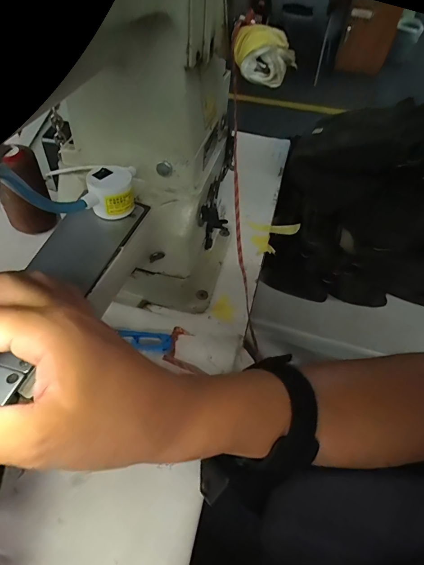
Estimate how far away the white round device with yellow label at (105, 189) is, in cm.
29.4
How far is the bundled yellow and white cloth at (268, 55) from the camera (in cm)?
24.3
